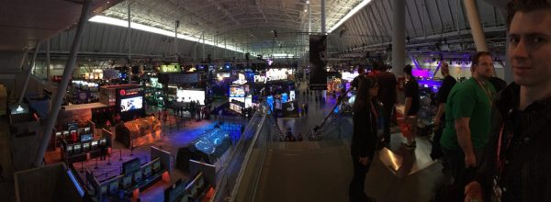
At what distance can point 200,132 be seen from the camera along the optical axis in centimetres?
2147

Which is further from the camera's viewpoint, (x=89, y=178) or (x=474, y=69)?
(x=89, y=178)

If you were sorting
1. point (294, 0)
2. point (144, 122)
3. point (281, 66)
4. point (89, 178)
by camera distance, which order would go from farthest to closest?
point (281, 66) → point (294, 0) → point (144, 122) → point (89, 178)

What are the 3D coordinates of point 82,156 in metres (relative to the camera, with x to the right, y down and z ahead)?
(-9.44, 2.71, 15.60)

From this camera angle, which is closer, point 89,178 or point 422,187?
point 422,187

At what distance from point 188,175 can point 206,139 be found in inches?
76.7

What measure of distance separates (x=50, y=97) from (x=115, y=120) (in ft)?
17.1

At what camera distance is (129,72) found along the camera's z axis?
27938 millimetres

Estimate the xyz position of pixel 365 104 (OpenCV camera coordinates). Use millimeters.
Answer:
(893, 32, 3152)

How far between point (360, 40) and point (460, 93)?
33.1 meters

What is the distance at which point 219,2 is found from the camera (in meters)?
34.6

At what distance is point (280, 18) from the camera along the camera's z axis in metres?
45.1

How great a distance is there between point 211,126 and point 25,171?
44.2ft

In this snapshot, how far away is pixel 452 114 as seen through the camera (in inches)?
105

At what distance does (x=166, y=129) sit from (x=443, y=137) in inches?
865

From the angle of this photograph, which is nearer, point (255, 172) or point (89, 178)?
point (255, 172)

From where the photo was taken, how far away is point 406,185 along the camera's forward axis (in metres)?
3.74

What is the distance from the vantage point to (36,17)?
29.8 ft

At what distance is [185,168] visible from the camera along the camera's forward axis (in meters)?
14.1

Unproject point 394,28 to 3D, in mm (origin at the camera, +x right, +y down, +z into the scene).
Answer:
(3791, -2327, 10180)

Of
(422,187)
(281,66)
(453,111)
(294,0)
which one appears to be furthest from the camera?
(281,66)

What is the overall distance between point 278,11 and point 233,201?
3983cm

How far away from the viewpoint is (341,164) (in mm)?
4574
